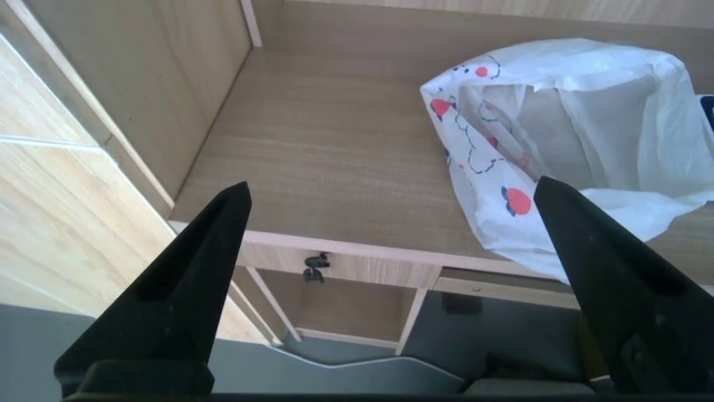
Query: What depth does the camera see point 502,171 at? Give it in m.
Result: 0.333 meters
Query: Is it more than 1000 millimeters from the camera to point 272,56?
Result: Nope
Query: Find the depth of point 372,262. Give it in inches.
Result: 18.1 inches
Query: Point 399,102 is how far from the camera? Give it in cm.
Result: 51.5 centimeters
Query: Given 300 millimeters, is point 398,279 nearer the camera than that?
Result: Nope
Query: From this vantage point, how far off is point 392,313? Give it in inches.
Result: 37.1 inches
